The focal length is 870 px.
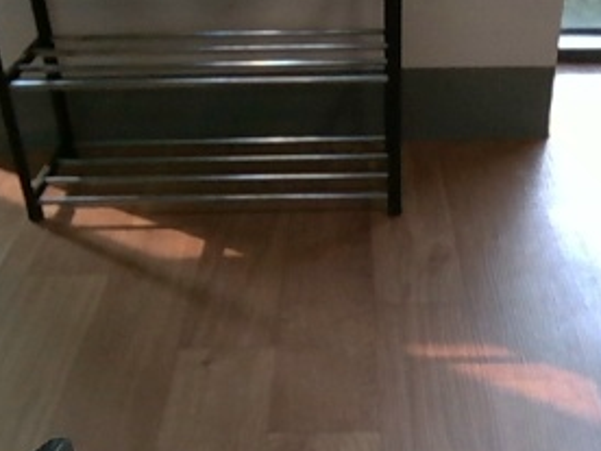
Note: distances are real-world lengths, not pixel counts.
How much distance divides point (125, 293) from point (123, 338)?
0.089 meters

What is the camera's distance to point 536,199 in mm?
1183

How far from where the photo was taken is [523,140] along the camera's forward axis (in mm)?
1341

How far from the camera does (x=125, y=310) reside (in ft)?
3.283

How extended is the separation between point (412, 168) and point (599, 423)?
0.564 m

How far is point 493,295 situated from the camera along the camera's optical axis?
3.246ft

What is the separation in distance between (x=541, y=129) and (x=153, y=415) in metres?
0.769

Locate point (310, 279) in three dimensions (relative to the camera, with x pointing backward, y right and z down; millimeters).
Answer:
(-1039, 13, 66)

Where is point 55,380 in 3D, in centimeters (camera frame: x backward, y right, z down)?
(-89.9, -24.9, 15.9)

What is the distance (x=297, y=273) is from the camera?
1055mm

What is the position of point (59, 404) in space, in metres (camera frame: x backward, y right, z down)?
(-0.865, -0.236, 0.177)

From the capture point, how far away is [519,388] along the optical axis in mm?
846

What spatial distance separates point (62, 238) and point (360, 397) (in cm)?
49.8

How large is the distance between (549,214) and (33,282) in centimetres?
66.3

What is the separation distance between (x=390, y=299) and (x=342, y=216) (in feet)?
0.669

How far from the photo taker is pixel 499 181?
1.232 meters

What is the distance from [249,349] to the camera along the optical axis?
92.6cm

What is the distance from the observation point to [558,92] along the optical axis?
1.512m
